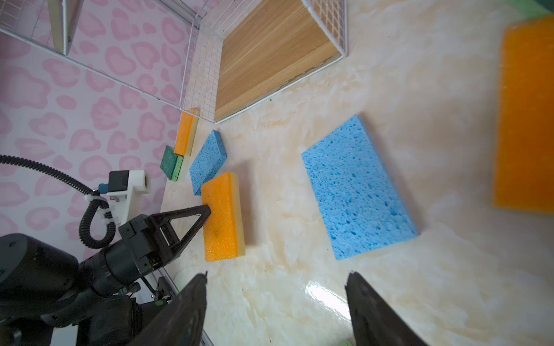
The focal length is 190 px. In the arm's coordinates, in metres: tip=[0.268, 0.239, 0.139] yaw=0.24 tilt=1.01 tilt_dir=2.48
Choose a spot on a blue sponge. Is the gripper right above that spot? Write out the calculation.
Blue sponge: at (366, 218)
Spot straight below the gripper: (368, 257)
Offset right in the image ≈ 0.007 m
Offset up in the image ≈ 0.033 m
Image right, in the arm's axes = (cos(yaw), sin(yaw)) = (cos(0.24), sin(0.24)) = (0.971, 0.238)
Image up, in the arm's axes = (-sin(yaw), cos(yaw)) = (-0.238, 0.971)
Move = offset right × image right + offset up × image up = 0.007 × (0.971, 0.238) + 0.033 × (-0.238, 0.971) = (-0.001, 0.034) m
Target = tip + move = (0.268, 0.239) + (-0.001, 0.034) = (0.267, 0.273) m
Length of the move = √((-0.001)² + 0.034²) = 0.034 m
Lined up (within 0.02 m)? 0.034 ≥ 0.02, so no
